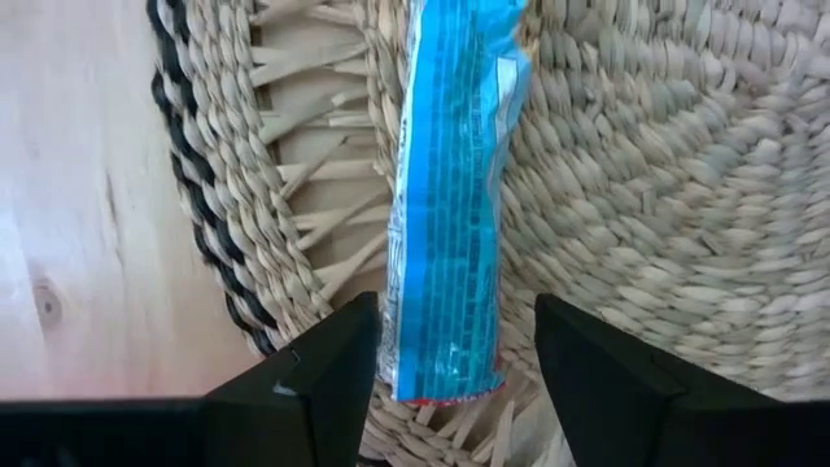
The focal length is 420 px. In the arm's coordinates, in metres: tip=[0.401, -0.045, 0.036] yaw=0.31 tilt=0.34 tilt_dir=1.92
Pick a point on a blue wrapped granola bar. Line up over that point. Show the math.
Blue wrapped granola bar: at (446, 222)
Where the gripper would land: (457, 310)
Error right in the picture ≈ -0.003 m
Error up in the picture ≈ 0.023 m
Picture right, in the arm's axes = (cos(yaw), sin(yaw)) = (cos(0.31), sin(0.31)) = (0.952, 0.305)
Picture up, in the arm's axes = (-sin(yaw), cos(yaw)) = (-0.305, 0.952)
Move = error right × picture right + error up × picture up = -0.003 × (0.952, 0.305) + 0.023 × (-0.305, 0.952) = (-0.010, 0.021) m
Goal = tip + move = (0.401, -0.045) + (-0.010, 0.021) = (0.391, -0.024) m
Distance to move = √((-0.010)² + 0.021²) = 0.023 m
Lined up before moving (within 0.02 m)? 0.023 ≥ 0.02, so no
